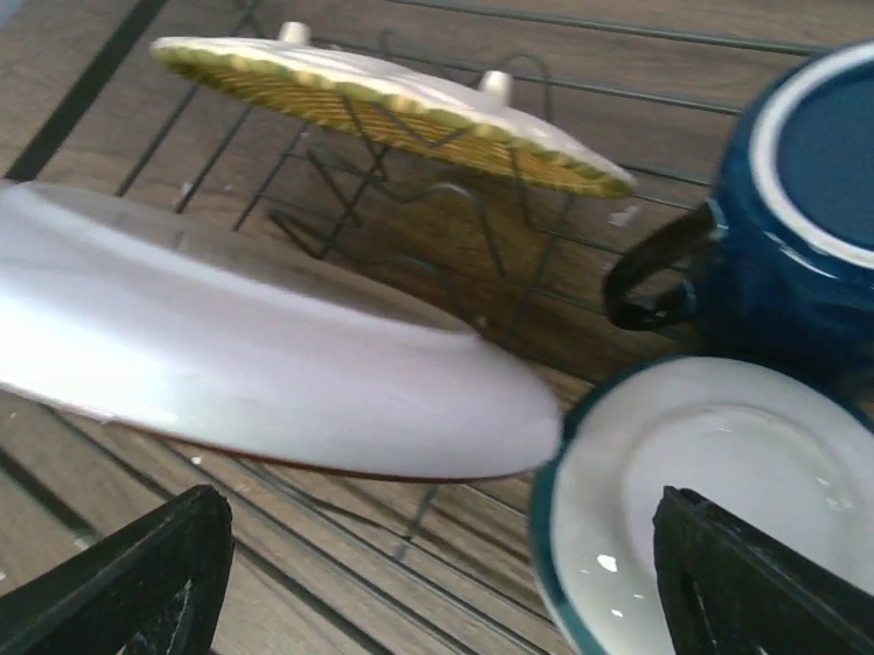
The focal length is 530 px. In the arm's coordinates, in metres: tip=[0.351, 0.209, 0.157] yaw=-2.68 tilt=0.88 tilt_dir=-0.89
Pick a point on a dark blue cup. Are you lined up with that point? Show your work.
Dark blue cup: pixel (779, 285)
Where the gripper would land, going straight down: (530, 544)
Gap right in the image ~ 0.082 m
Gap up in the image ~ 0.061 m
Image right, in the arm's axes = (cos(yaw), sin(yaw)) = (cos(-2.68), sin(-2.68)) = (-0.895, -0.445)
Image up, in the arm's axes = (-sin(yaw), cos(yaw)) = (0.445, -0.895)
Move = gap right * image right + gap up * image up = 0.082 * (-0.895, -0.445) + 0.061 * (0.445, -0.895) = (-0.046, -0.091) m
New position = tip + move = (0.351, 0.209) + (-0.046, -0.091) = (0.305, 0.118) m
Distance to move = sqrt((-0.046)**2 + (-0.091)**2) = 0.102 m
Lined up (within 0.02 m)? 0.102 >= 0.02, so no
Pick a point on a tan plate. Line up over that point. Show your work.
Tan plate: pixel (347, 92)
Where the gripper would land, going straight down: (530, 544)
Gap right in the image ~ -0.020 m
Gap up in the image ~ 0.095 m
Image right, in the arm's axes = (cos(yaw), sin(yaw)) = (cos(-2.68), sin(-2.68)) = (-0.895, -0.445)
Image up, in the arm's axes = (-sin(yaw), cos(yaw)) = (0.445, -0.895)
Move = gap right * image right + gap up * image up = -0.020 * (-0.895, -0.445) + 0.095 * (0.445, -0.895) = (0.060, -0.076) m
New position = tip + move = (0.351, 0.209) + (0.060, -0.076) = (0.411, 0.133) m
Distance to move = sqrt(0.060**2 + (-0.076)**2) = 0.097 m
Lined up already (within 0.02 m)? 0.097 >= 0.02, so no
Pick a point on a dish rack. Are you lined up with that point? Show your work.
Dish rack: pixel (353, 171)
Where the gripper would land, going straight down: (530, 544)
Gap right in the image ~ -0.089 m
Gap up in the image ~ 0.204 m
Image right, in the arm's axes = (cos(yaw), sin(yaw)) = (cos(-2.68), sin(-2.68)) = (-0.895, -0.445)
Image up, in the arm's axes = (-sin(yaw), cos(yaw)) = (0.445, -0.895)
Move = gap right * image right + gap up * image up = -0.089 * (-0.895, -0.445) + 0.204 * (0.445, -0.895) = (0.170, -0.143) m
New position = tip + move = (0.351, 0.209) + (0.170, -0.143) = (0.521, 0.066) m
Distance to move = sqrt(0.170**2 + (-0.143)**2) = 0.222 m
Lined up (within 0.02 m)? 0.222 >= 0.02, so no
